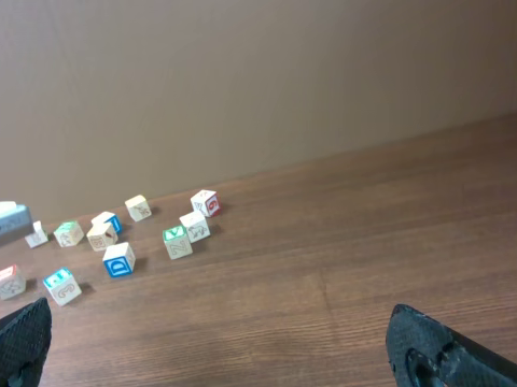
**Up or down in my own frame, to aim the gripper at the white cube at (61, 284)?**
Move the gripper down.

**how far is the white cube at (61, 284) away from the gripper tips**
It measures 15.2 inches.

